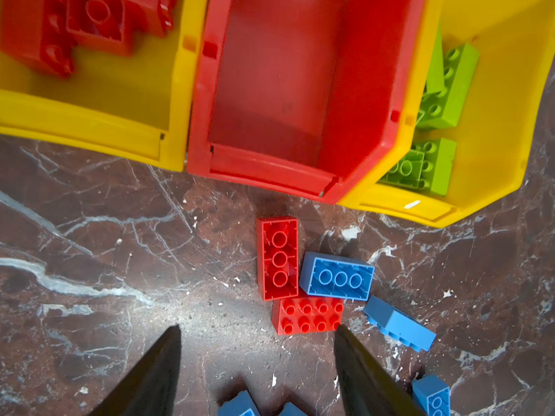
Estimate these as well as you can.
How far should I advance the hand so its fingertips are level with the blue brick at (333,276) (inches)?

4 in.

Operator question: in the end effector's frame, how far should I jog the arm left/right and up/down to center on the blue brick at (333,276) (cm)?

7 cm to the right and 6 cm down.

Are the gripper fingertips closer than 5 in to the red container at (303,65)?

Nope.

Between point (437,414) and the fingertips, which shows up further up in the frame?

The fingertips.

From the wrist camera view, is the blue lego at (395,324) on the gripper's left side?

Nope.

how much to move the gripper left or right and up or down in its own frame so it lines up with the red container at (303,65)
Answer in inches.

2 in to the right and 4 in up.

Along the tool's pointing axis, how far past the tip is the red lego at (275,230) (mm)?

104 mm.

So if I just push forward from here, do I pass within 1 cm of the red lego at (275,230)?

Nope.

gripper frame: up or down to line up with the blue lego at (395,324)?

Down.

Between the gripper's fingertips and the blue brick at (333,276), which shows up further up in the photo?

The blue brick at (333,276).

